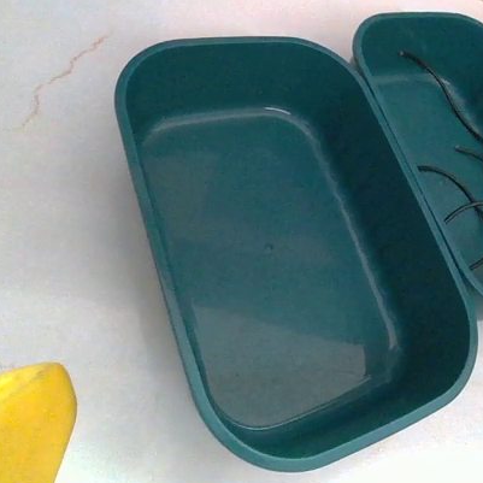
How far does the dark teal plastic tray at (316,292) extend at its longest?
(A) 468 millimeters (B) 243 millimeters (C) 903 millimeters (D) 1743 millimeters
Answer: (B)
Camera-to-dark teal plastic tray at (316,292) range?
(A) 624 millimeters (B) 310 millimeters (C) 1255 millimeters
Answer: (B)
